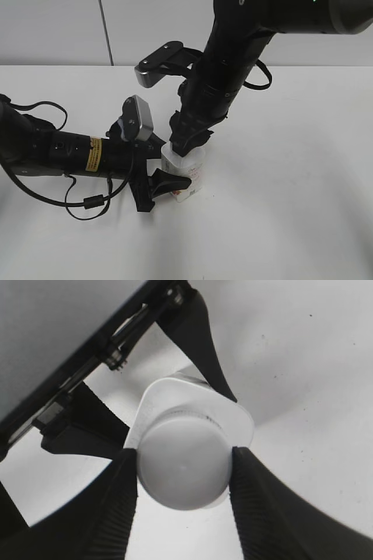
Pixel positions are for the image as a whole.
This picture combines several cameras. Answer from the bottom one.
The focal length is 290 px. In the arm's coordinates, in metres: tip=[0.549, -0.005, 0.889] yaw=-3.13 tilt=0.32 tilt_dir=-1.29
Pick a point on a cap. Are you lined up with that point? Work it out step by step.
Cap: at (183, 466)
Going straight down, the gripper lands at: (185, 469)
Error right in the image ~ 0.000 m
Error up in the image ~ 0.003 m
Image right, in the arm's axes = (cos(yaw), sin(yaw)) = (cos(-3.13), sin(-3.13)) = (-1.000, -0.012)
Image up, in the arm's axes = (-sin(yaw), cos(yaw)) = (0.012, -1.000)
Move = error right * image right + error up * image up = 0.000 * (-1.000, -0.012) + 0.003 * (0.012, -1.000) = (0.000, -0.003) m
Target = tip + move = (0.549, -0.005) + (0.000, -0.003) = (0.549, -0.008) m
Length of the move = sqrt(0.000**2 + (-0.003)**2) = 0.003 m
Lined up (within 0.02 m)? 0.003 < 0.02, so yes
